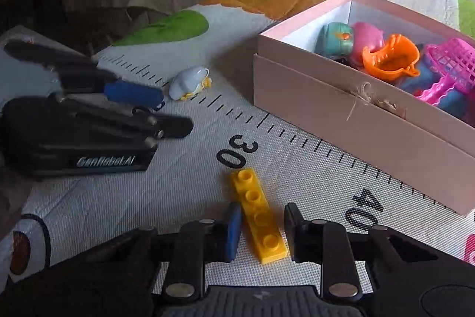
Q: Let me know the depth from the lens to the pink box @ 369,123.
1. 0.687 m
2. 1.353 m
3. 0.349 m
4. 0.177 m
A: 4
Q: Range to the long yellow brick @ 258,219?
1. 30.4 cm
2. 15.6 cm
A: 2
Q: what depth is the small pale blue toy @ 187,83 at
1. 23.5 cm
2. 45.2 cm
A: 1
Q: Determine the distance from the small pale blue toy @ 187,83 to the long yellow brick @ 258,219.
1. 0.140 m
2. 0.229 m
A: 1
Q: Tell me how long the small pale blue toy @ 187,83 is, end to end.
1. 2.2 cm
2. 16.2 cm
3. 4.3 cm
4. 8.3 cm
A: 3
